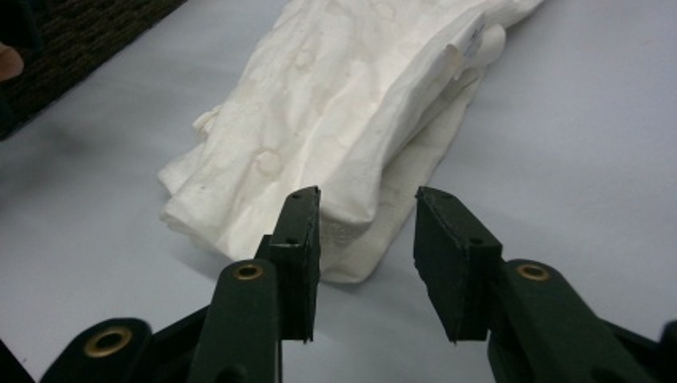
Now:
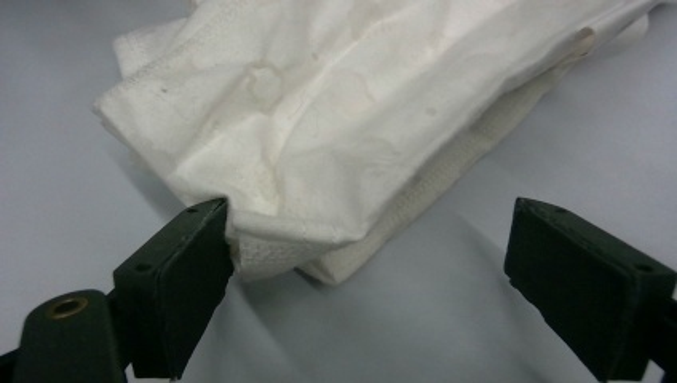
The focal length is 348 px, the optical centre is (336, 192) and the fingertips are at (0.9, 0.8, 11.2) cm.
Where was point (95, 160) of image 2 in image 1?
[157, 260]
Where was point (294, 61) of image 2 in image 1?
[283, 141]
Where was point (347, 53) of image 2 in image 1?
[318, 126]
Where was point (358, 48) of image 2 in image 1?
[324, 120]
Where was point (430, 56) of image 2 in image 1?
[374, 108]
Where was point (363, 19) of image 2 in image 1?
[321, 101]
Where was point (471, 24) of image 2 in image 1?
[395, 78]
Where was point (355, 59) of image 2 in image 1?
[324, 127]
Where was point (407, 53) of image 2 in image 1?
[359, 111]
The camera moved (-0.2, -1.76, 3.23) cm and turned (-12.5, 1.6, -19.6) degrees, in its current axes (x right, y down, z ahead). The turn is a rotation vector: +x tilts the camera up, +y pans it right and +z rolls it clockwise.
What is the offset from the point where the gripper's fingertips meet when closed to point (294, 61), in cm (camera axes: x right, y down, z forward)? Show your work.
In image 1: (283, 141)
Lens distortion: small, but the parallax is too slight for a reliable depth
Depth by eye ≈ 10.2 cm
Right of the camera = (x − centre x) × depth / focal length = (294 − 336) × 10.2 / 348 = -1.2 cm
Down from the camera = (y − centre y) × depth / focal length = (61 − 192) × 10.2 / 348 = -3.8 cm
From the fingertips = (right, down, depth) − fingertips = (-1.2, -3.8, 10.2) − (0.9, 0.8, 11.2) = (-2.1, -4.6, -1.0) cm
Is that point where the fingertips would close? no
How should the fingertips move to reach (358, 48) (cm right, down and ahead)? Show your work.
In image 1: (324, 120)
Lens distortion: small, but the parallax is too slight for a reliable depth
Depth by eye ≈ 11.1 cm
Right of the camera = (x − centre x) × depth / focal length = (358 − 336) × 11.1 / 348 = 0.7 cm
Down from the camera = (y − centre y) × depth / focal length = (48 − 192) × 11.1 / 348 = -4.6 cm
From the fingertips = (right, down, depth) − fingertips = (0.7, -4.6, 11.1) − (0.9, 0.8, 11.2) = (-0.2, -5.4, -0.1) cm
Is that point where the fingertips would close? no
